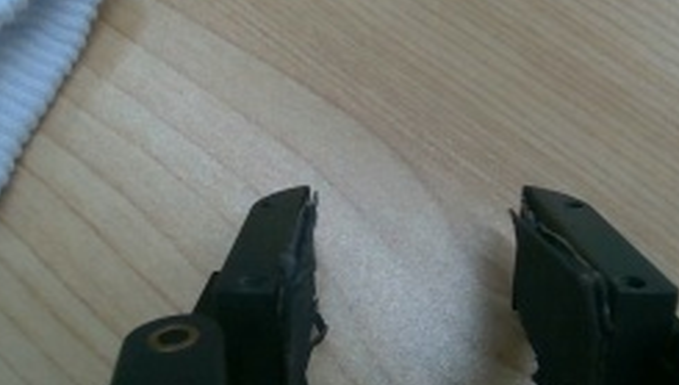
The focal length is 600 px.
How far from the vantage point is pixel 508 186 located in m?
0.120

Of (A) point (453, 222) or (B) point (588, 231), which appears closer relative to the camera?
(B) point (588, 231)

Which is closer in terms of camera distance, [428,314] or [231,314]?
[231,314]

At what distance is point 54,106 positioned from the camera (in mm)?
129

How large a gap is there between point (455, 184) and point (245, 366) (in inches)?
2.50

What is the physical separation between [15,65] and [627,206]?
126mm

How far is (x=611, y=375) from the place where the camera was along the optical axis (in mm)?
70

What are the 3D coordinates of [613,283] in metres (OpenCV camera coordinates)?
(0.032, 0.011, 0.069)

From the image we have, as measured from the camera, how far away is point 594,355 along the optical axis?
7.0 cm

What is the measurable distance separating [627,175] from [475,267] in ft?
0.124

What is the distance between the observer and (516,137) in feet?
0.406

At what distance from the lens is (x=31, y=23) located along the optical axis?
0.125 m

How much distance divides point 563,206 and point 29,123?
104 millimetres

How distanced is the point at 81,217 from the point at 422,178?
0.067 metres

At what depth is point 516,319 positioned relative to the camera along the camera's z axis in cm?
11.0

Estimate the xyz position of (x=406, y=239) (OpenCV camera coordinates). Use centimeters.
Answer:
(1.3, 0.9, 11.6)

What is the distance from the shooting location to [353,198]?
4.70 inches

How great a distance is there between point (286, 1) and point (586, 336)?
99mm

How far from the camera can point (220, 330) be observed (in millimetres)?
69

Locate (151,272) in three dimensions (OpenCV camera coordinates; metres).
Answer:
(-0.035, 0.015, 0.115)

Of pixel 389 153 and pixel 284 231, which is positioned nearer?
pixel 284 231
